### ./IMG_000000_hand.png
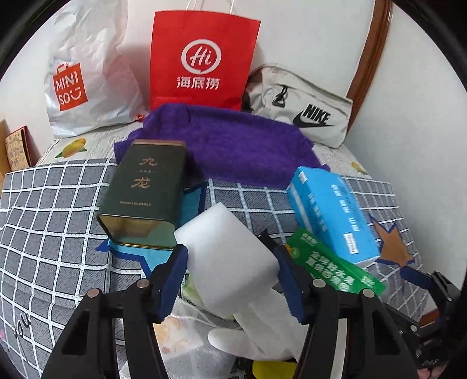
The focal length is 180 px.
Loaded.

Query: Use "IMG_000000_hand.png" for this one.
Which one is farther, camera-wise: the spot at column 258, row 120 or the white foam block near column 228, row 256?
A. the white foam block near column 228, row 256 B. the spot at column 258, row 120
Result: B.
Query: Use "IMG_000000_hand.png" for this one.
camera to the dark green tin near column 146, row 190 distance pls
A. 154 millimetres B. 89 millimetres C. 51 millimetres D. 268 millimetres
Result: A.
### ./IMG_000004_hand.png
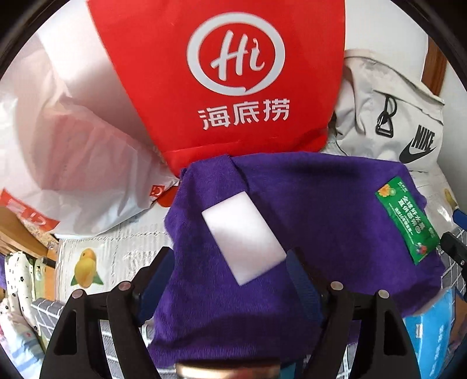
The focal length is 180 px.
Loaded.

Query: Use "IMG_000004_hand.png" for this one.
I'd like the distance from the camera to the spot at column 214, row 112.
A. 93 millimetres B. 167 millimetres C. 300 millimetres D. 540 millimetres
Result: B.
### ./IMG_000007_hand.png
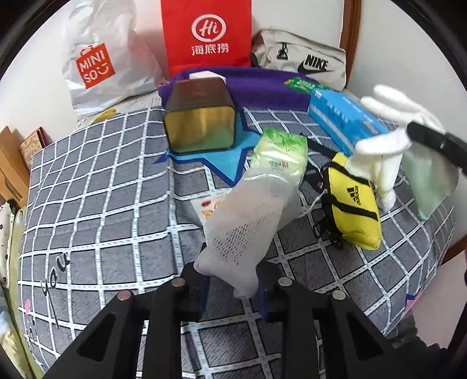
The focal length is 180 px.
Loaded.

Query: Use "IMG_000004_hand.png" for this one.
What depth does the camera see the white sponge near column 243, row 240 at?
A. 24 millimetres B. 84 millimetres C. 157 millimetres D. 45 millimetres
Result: C.
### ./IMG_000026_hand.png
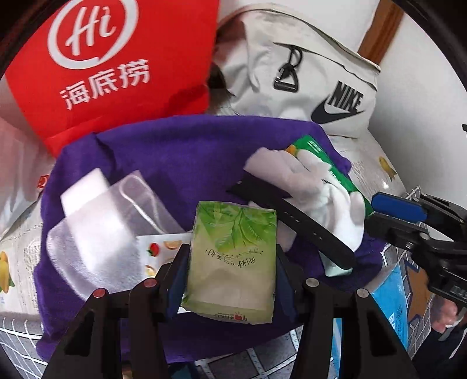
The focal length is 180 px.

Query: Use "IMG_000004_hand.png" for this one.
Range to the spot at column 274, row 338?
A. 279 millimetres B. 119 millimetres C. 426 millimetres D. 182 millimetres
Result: B.
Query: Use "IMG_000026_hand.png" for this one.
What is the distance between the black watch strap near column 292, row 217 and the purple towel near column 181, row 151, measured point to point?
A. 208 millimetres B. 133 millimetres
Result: B.
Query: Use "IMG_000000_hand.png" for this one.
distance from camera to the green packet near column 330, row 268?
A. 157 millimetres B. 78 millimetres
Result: A.
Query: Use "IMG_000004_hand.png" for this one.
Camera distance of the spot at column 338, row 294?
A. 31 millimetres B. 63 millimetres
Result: B.
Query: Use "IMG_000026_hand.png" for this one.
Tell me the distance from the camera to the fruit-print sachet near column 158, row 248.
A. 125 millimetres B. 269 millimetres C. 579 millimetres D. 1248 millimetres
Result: A.
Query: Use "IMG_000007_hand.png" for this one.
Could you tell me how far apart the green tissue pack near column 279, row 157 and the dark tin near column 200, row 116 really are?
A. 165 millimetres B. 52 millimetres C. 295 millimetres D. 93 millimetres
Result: D.
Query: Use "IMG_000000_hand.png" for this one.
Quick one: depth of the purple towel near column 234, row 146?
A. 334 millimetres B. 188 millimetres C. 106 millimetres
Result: A.
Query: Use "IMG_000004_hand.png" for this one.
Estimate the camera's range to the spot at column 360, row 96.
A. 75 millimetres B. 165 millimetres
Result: B.
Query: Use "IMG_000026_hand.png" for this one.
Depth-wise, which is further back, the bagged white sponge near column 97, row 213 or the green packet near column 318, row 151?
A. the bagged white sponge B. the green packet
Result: B.
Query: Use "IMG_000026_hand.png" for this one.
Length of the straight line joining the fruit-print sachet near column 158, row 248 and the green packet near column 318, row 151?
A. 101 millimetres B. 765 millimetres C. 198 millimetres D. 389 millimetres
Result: C.
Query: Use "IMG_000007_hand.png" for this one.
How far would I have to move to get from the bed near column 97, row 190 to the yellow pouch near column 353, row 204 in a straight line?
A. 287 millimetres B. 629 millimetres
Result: A.
